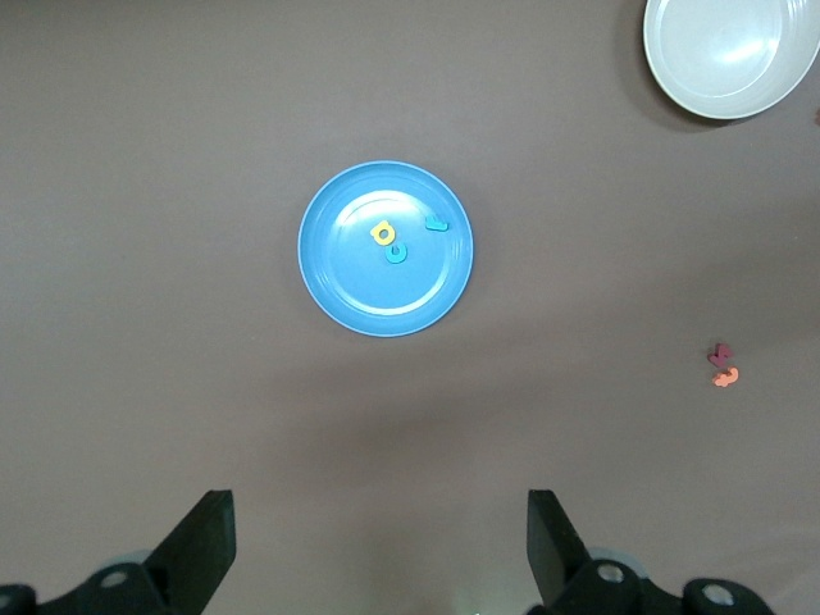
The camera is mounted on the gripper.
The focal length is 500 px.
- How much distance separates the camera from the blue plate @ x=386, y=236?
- 57.0 centimetres
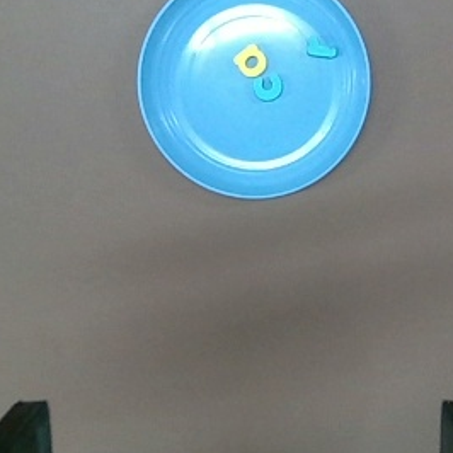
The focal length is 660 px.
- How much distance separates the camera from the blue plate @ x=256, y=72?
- 57.1 centimetres
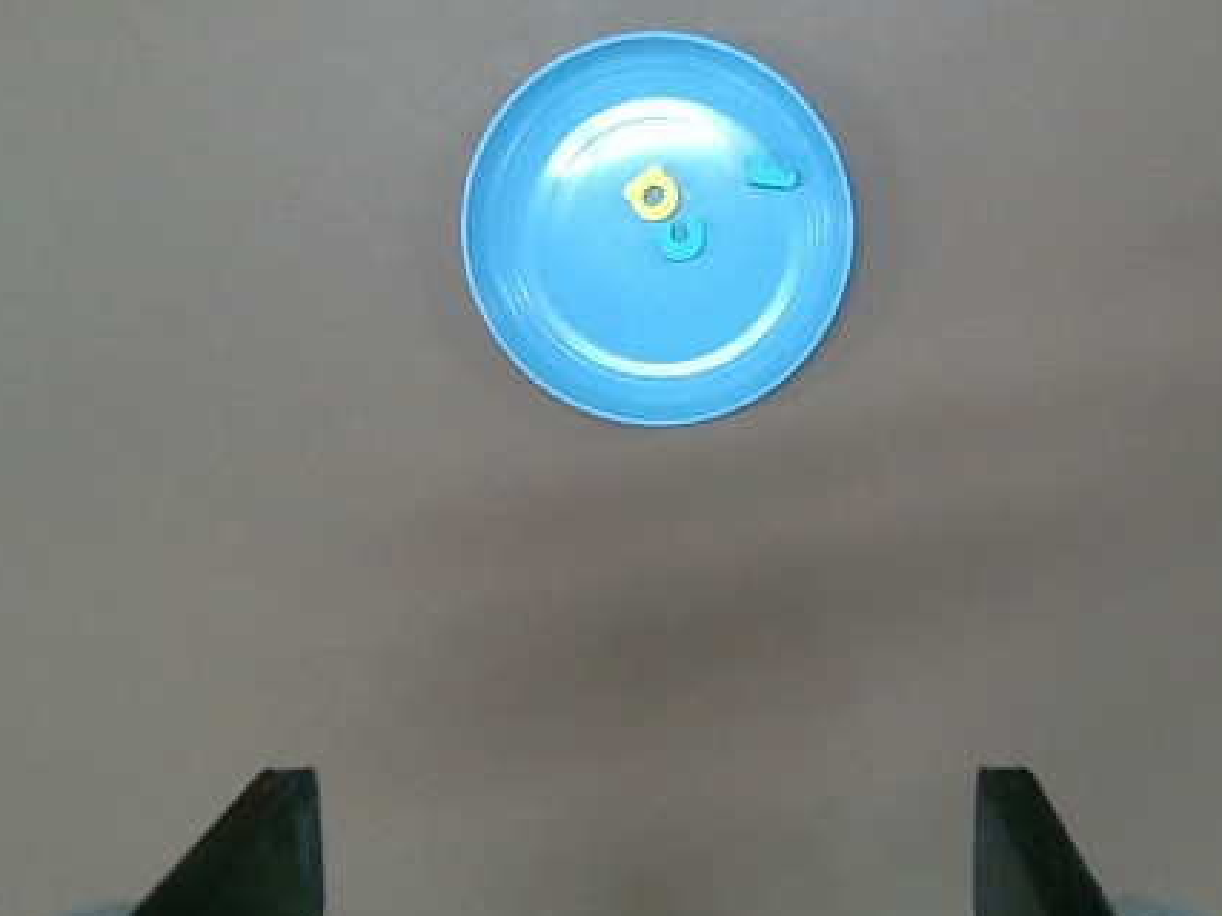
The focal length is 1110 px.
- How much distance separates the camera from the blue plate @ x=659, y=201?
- 57.0 centimetres
